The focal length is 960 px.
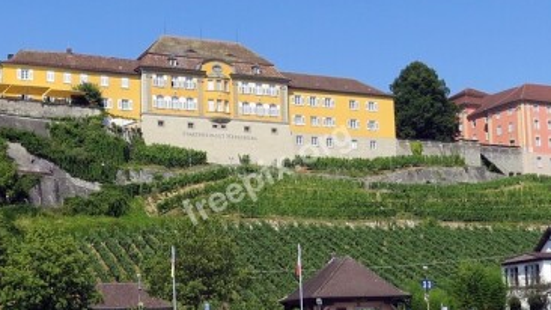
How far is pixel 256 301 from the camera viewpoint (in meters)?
75.3

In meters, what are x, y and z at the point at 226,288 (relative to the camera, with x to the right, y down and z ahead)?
(-3.44, 9.39, 66.96)

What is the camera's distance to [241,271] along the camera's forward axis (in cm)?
7012

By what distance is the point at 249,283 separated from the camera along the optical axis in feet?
235

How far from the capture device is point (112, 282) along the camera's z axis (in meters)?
78.5

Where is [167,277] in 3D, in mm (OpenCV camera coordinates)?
(-7585, 8672, 67279)

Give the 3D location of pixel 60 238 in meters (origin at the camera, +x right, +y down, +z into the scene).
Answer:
(-14.13, 5.54, 63.33)

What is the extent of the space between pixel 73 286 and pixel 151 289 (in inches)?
364

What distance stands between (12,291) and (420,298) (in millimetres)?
30032

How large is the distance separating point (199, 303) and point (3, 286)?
534 inches

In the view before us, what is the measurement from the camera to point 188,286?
6588 centimetres

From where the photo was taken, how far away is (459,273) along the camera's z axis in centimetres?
7372

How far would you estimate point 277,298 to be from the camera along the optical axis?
7709 centimetres

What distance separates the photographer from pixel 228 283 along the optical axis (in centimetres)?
6723

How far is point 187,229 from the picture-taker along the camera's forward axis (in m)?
70.9

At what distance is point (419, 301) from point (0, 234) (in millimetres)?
30890

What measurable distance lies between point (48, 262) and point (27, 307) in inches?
128
